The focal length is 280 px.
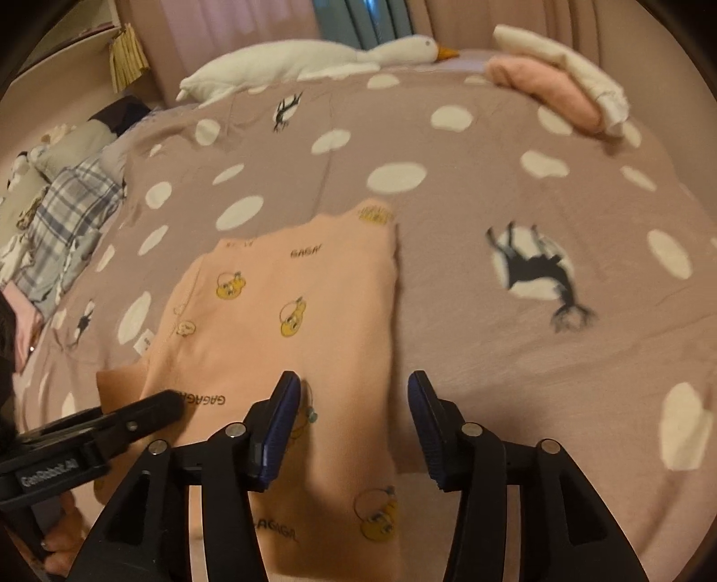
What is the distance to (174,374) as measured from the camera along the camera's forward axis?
0.140 metres

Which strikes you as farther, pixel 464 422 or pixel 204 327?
pixel 204 327

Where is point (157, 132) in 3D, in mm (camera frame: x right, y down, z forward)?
(-517, -453, 461)

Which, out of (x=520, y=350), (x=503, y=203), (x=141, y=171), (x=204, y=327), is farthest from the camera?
(x=141, y=171)

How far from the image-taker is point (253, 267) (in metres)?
0.202

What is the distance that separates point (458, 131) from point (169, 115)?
1155mm

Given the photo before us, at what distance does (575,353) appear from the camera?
0.130 meters

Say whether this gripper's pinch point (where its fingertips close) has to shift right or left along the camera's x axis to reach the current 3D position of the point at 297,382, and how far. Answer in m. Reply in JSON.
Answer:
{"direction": "left", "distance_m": 0.026}

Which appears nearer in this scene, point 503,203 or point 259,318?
point 259,318

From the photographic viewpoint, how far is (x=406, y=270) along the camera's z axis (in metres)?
0.198

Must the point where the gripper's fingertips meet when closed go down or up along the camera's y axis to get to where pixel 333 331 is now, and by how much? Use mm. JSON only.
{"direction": "up", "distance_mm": 25}

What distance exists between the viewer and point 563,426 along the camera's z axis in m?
0.109

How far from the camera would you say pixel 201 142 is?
0.471 m

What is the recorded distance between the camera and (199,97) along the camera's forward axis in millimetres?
512

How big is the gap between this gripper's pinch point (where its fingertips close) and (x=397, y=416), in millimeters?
29

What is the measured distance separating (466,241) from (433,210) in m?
0.053

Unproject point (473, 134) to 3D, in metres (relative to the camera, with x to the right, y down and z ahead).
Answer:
(0.168, -0.252, 0.320)

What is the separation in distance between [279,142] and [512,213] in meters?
0.430

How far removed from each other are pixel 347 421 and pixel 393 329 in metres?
0.078

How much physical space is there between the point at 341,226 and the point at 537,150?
1.026ft

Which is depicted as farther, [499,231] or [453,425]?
[499,231]

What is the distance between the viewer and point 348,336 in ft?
0.420

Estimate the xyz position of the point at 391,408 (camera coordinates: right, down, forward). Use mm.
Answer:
(18, 54, 141)

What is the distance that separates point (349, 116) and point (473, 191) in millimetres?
302

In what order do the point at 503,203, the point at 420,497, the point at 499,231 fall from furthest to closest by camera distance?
the point at 503,203
the point at 499,231
the point at 420,497

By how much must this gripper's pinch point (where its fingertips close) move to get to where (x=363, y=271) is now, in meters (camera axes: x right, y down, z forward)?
(0.002, -0.056, 0.022)

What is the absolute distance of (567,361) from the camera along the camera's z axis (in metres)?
0.130
